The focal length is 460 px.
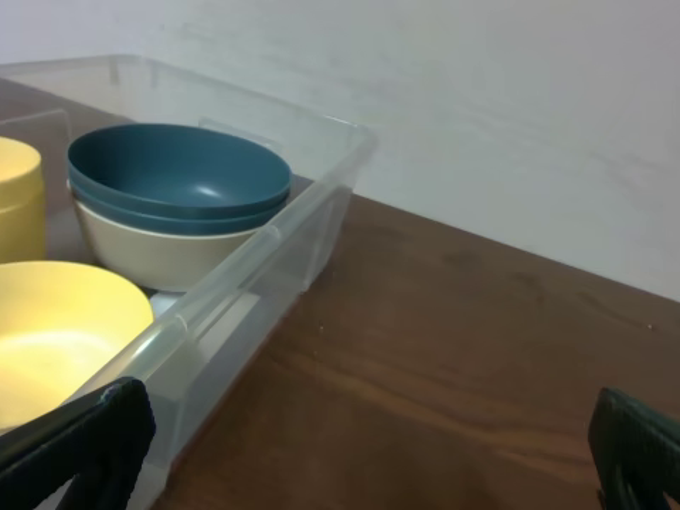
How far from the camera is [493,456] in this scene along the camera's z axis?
0.309 m

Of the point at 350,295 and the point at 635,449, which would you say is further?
the point at 350,295

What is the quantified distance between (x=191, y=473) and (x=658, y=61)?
568mm

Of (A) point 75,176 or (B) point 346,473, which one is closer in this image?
(B) point 346,473

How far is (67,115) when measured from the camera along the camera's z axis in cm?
39.8

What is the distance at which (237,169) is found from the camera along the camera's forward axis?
417 mm

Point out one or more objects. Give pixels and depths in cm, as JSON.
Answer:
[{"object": "cream bowl", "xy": [157, 248], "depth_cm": 32.0}]

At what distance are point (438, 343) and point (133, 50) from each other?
57.6cm

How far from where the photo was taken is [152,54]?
25.35 inches

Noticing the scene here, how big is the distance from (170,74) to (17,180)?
21.8 centimetres

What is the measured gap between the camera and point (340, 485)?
0.271m

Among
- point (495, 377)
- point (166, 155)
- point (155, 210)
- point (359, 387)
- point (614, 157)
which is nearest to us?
point (155, 210)

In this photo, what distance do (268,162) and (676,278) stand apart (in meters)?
0.523

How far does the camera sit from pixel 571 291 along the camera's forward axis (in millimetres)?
534

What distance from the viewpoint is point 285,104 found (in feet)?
1.399

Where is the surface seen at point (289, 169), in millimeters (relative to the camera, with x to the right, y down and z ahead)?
(-41, -71, 384)

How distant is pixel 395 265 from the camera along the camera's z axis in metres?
0.502

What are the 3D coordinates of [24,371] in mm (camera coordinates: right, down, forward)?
(-173, 64, 260)
